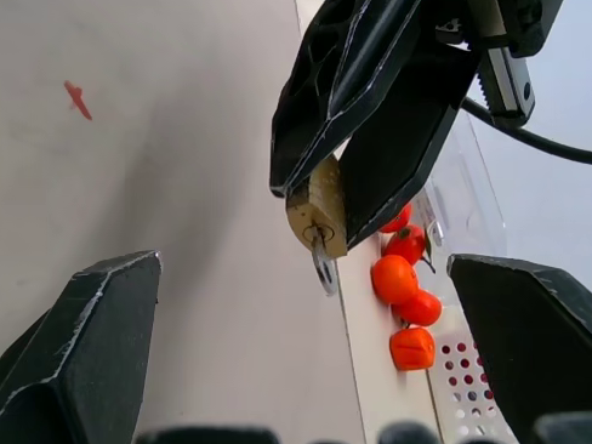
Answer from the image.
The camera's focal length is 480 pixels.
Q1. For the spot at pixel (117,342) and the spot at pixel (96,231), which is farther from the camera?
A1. spot at pixel (96,231)

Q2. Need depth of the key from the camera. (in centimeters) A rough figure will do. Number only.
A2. 12

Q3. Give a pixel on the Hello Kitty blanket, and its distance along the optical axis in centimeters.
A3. not in the image

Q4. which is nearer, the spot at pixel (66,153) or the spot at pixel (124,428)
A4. spot at pixel (124,428)

